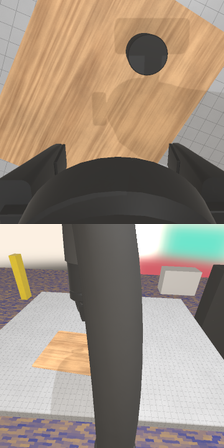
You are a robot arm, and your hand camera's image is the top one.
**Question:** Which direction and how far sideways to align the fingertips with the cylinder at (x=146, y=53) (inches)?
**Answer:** right: 1.2 in

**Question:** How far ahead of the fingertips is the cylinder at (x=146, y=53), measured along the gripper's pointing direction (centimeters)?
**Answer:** 11.8 cm

